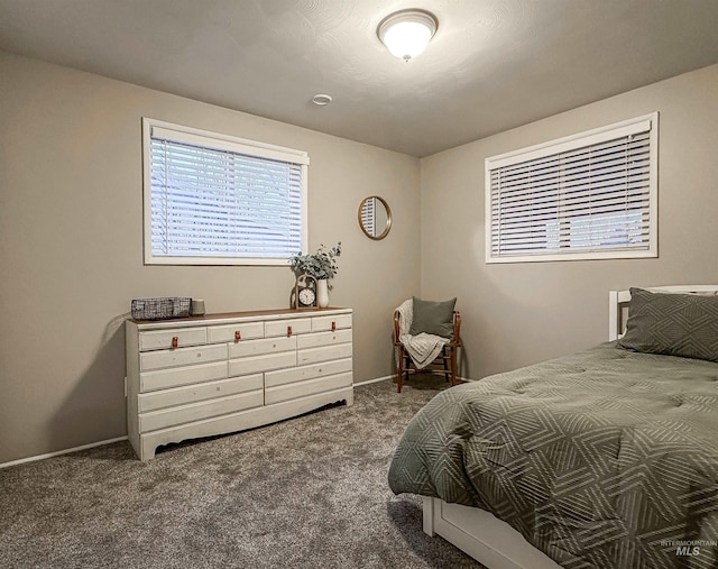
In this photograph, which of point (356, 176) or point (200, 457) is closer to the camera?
point (200, 457)

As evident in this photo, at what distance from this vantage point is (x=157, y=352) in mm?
2559

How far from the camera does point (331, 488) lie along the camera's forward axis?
6.96 feet

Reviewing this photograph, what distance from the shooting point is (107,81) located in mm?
2768

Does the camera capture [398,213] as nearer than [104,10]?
No

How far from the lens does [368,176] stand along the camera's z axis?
4262 millimetres

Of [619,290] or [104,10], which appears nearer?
[104,10]

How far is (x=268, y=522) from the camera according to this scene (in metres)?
1.83

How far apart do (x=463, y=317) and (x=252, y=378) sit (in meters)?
2.36

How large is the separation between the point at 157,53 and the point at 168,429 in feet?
7.81

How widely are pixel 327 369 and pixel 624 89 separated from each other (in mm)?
3185

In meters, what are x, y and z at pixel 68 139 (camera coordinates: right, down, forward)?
(-1.92, -0.96, 2.64)

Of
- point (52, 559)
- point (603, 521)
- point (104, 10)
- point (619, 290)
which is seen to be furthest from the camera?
point (619, 290)

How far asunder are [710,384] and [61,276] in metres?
3.60

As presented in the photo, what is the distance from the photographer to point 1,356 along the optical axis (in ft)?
8.00

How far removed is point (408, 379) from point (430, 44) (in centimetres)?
316

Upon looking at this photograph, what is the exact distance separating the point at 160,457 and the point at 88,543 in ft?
2.80

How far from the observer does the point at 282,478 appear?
2240mm

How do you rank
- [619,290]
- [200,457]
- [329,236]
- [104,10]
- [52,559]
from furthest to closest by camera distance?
[329,236] → [619,290] → [200,457] → [104,10] → [52,559]

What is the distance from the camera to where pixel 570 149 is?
343 centimetres

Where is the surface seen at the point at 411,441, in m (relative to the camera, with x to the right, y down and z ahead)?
(0.22, 0.67, 1.69)

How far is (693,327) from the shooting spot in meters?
2.23

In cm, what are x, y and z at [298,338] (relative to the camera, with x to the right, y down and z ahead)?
(-48, 43, 322)
